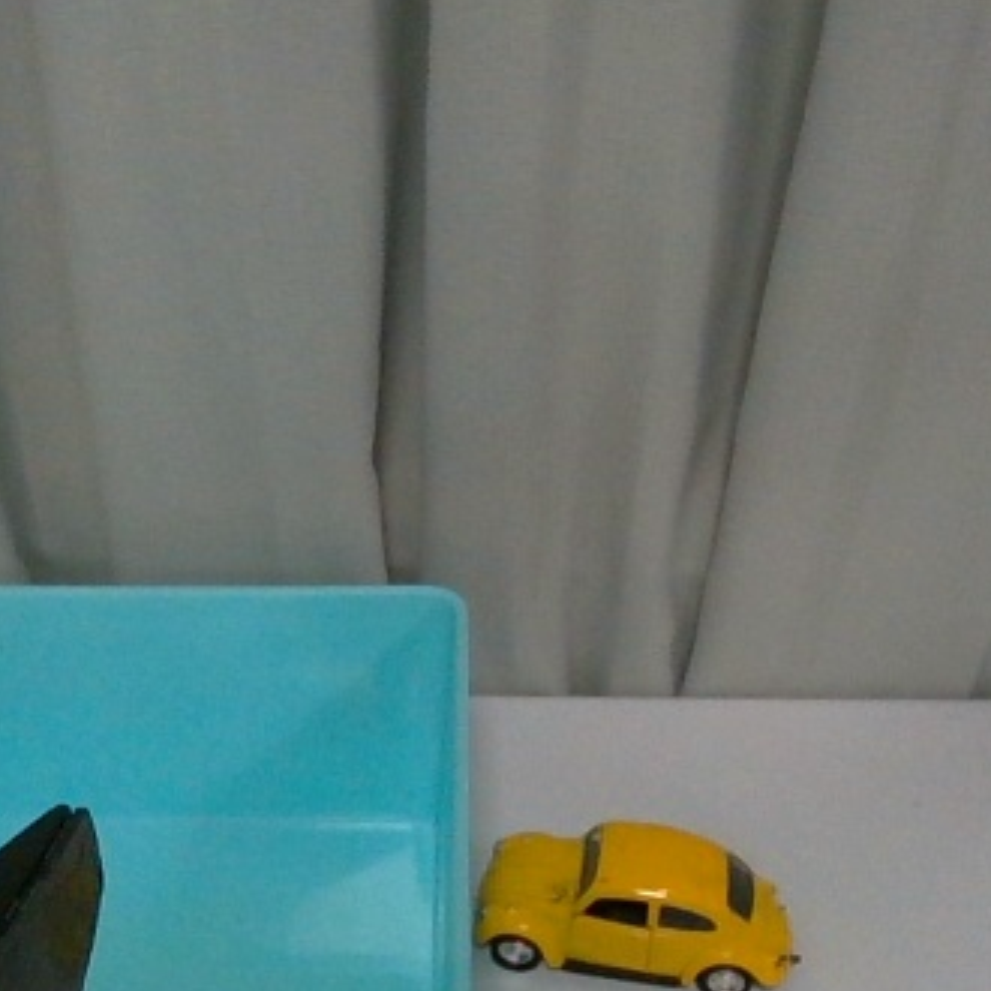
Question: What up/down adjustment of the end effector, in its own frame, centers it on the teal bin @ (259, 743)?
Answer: Down 21.0 centimetres

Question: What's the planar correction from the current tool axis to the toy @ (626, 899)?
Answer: Right 4.6 centimetres, down 21.7 centimetres

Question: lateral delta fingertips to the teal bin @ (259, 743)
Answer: Left 8.1 centimetres

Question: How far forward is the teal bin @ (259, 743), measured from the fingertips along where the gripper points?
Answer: 27.4 centimetres

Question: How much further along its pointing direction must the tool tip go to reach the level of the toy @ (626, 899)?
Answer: 20.3 centimetres

